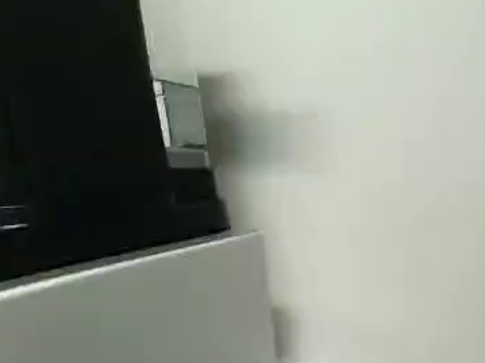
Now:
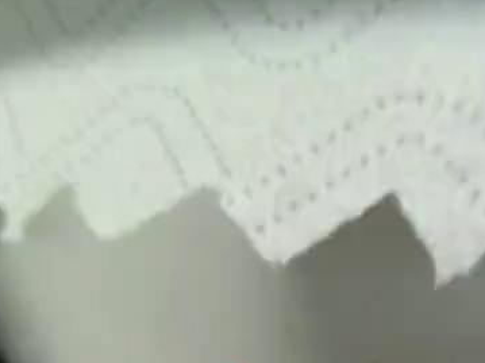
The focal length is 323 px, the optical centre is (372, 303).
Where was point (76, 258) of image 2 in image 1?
[339, 190]
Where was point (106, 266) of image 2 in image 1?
[366, 196]
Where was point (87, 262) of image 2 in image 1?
[349, 193]
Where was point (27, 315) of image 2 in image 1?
[278, 240]
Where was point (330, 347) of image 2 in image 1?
out of view
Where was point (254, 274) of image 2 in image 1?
out of view
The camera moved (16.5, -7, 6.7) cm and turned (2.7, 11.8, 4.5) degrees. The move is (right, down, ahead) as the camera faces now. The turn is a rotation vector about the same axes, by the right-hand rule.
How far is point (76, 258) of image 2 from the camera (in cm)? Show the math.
Match in image 1: (339, 190)
Lens distortion: small
Without the rotation = (339, 190) rotated by (-2.7, -11.8, -4.5) degrees = (262, 208)
Parallax in x = 262 - 76 = 186 px
Pixels from centre = 262 - 372 = -110 px
Depth = (focal length * move right - pixels from centre * move ahead) / parallax = (323 * 16.5 - (-110) * 6.7) / 186 = (5329.5 - (-737)) / 186 = 6066.5 / 186 = 32.6 cm
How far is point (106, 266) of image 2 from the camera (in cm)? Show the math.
Match in image 1: (366, 196)
Lens distortion: small
Without the rotation = (366, 196) rotated by (-2.7, -11.8, -4.5) degrees = (291, 213)
Parallax in x = 291 - 106 = 185 px
Pixels from centre = 291 - 372 = -81 px
Depth = (focal length * move right - pixels from centre * move ahead) / parallax = (323 * 16.5 - (-81) * 6.7) / 185 = (5329.5 - (-542.7)) / 185 = 5872.2 / 185 = 31.7 cm
